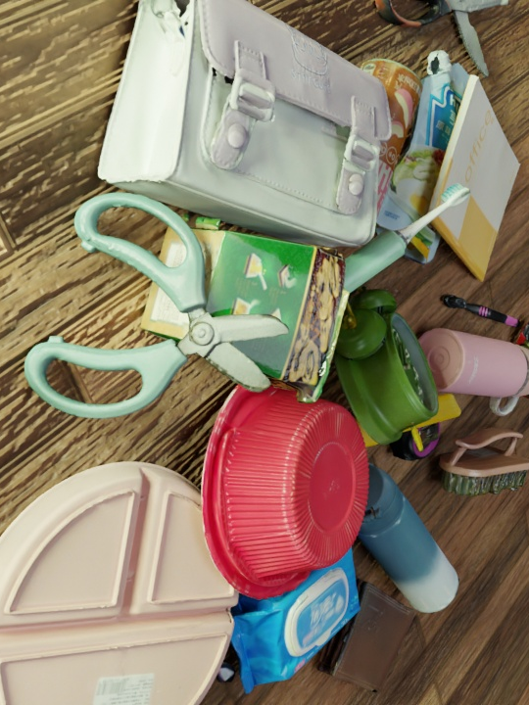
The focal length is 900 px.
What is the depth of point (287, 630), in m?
0.796
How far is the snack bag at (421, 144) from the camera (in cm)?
86.4
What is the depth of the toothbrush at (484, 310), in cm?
102.9
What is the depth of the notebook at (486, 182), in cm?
92.0
